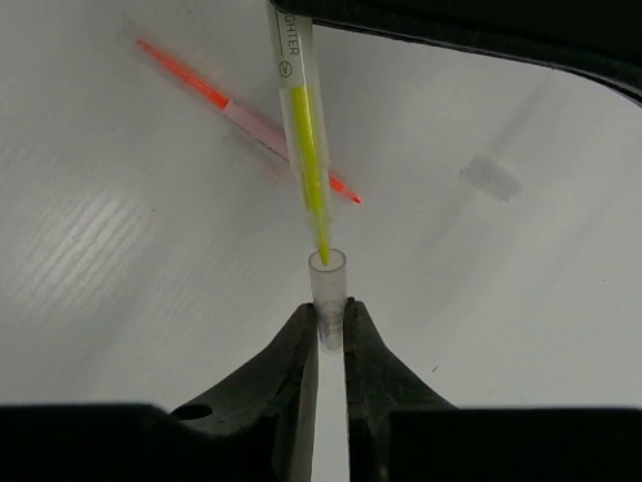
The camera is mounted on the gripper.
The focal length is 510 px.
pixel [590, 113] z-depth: 0.34 m
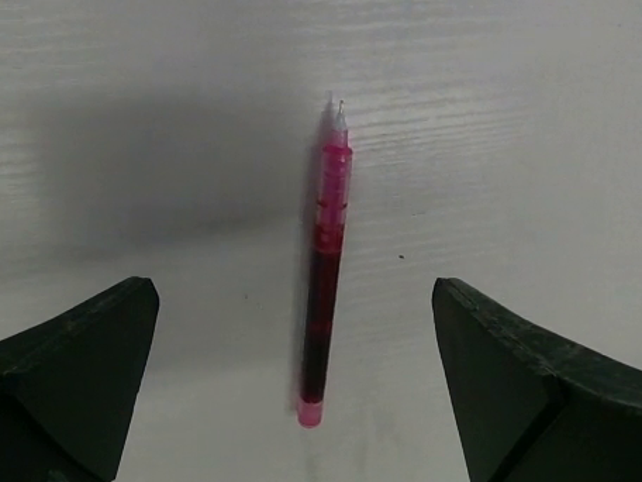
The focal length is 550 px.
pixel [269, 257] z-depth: 0.18 m
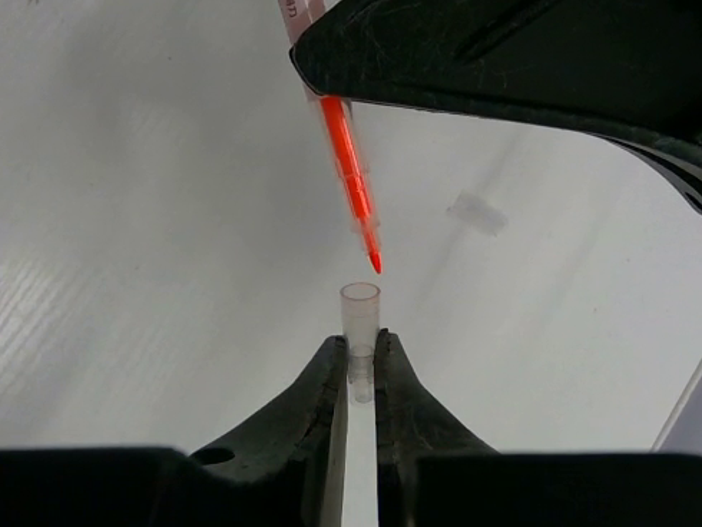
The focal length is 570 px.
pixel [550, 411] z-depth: 0.46 m
